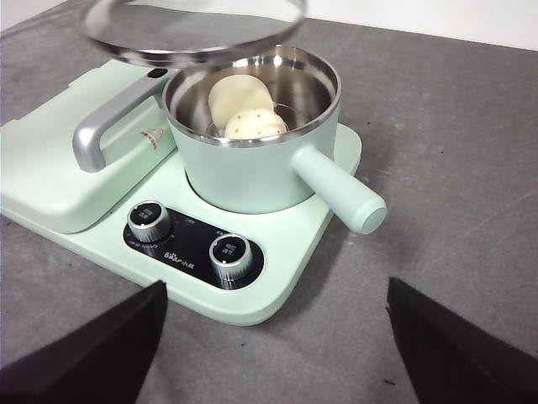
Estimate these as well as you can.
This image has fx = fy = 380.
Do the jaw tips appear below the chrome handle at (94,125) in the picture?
Yes.
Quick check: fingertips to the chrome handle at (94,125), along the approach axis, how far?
Estimated 23.3 centimetres.
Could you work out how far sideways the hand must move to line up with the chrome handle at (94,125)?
From here, 16.0 centimetres to the left.
